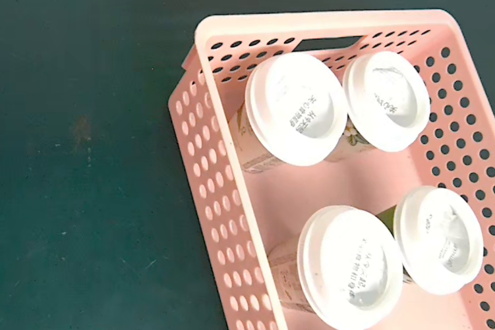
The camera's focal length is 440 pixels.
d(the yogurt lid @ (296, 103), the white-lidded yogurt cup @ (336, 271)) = 102 mm
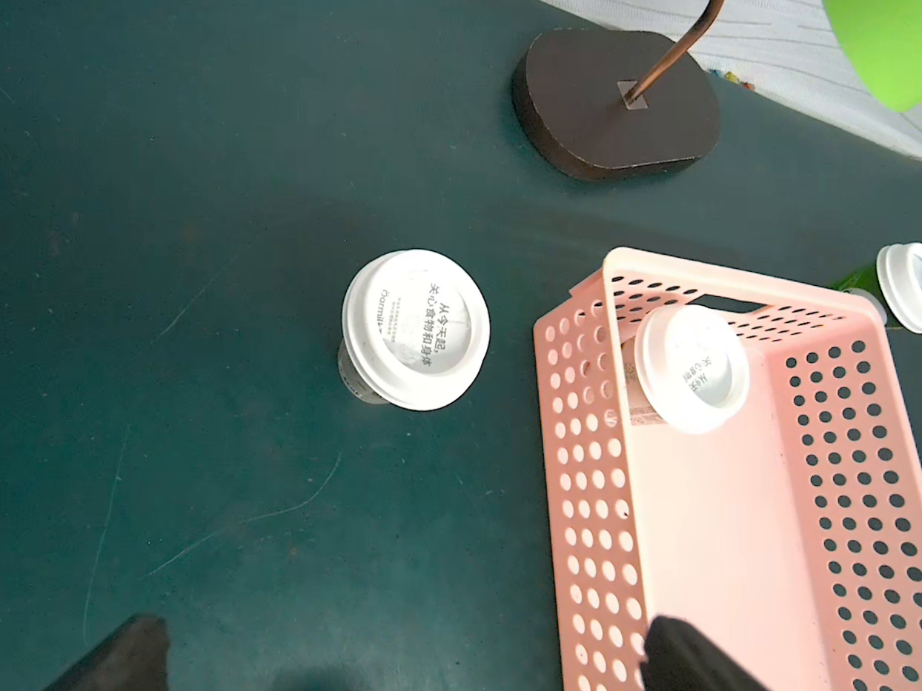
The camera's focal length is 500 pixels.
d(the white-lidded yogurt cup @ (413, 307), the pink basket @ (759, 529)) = 325 mm
